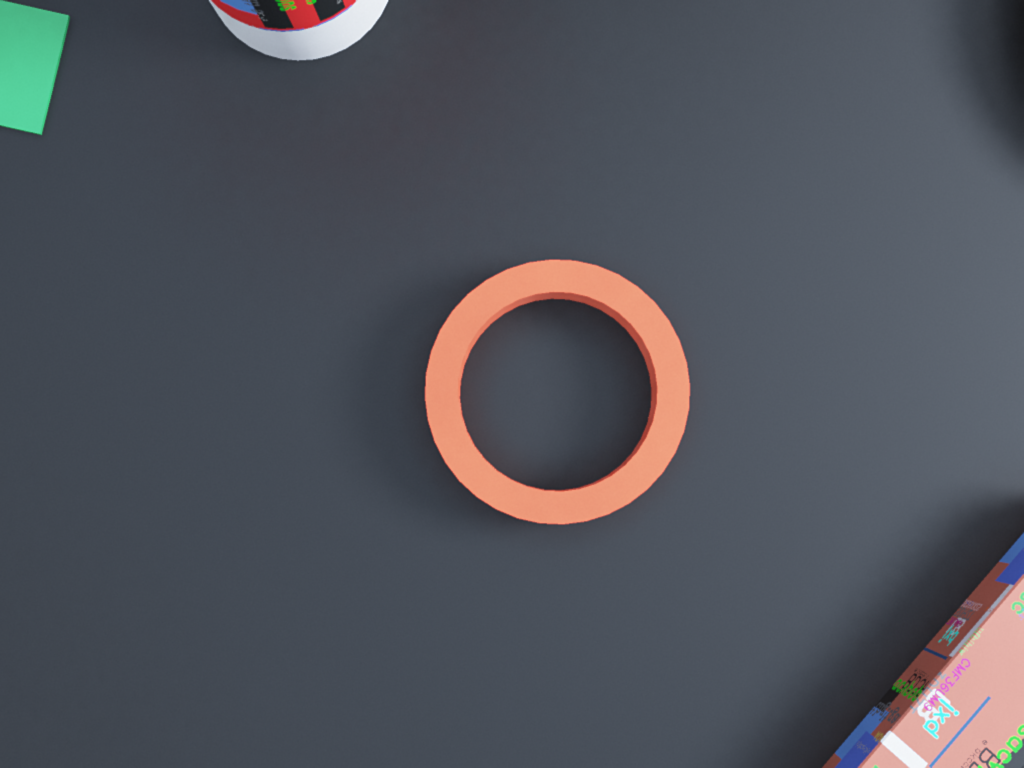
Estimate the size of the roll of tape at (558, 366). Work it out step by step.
Actual size ≈ 10.0 cm
Edges: (550, 522), (564, 260)
Apparent size = sqrt((564 - 550)^2 + (522 - 260)^2) = 262 px
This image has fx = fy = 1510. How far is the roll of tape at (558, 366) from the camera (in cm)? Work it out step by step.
Depth = focal length * actual size / apparent size = 1510 * 10.0 / 262 = 57.6 cm
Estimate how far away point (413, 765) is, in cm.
58.8
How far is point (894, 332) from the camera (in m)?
0.597
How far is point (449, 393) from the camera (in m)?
0.572
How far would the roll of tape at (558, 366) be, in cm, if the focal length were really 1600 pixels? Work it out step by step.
Depth = focal length * actual size / apparent size = 1600 * 10.0 / 262 = 61.1 cm
